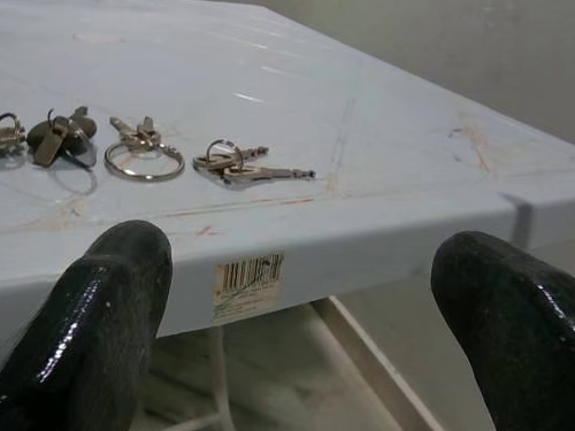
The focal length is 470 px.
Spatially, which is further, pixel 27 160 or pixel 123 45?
pixel 123 45

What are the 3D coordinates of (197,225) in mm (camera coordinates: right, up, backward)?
(-42, -5, -219)

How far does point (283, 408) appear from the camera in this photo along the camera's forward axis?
99.6 centimetres

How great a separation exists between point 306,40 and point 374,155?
411mm

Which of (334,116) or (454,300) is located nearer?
(454,300)

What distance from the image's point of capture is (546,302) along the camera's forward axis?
71mm

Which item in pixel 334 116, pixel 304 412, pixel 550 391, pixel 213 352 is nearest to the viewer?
pixel 550 391

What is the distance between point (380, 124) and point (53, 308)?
36.4 cm

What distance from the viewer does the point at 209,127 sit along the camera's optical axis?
1.055 ft

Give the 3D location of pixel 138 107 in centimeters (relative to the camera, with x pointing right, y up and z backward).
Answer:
(-10.6, 7.7, -33.1)

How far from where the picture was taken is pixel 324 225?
24.0 centimetres

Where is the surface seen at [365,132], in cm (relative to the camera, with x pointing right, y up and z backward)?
(6.1, 6.6, -37.4)

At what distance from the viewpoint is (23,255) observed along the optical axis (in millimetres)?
179

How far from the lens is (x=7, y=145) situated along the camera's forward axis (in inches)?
9.53

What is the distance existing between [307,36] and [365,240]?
1.777 feet

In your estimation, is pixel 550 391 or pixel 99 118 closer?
pixel 550 391

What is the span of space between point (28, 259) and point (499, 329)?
16.7 cm

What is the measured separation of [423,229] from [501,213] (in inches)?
2.55

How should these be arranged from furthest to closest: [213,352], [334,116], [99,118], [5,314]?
1. [213,352]
2. [334,116]
3. [99,118]
4. [5,314]

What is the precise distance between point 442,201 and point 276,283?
4.76 inches

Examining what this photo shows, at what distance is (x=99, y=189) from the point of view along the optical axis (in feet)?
0.754

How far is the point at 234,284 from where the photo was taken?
0.221 metres

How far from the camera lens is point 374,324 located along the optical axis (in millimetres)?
1085
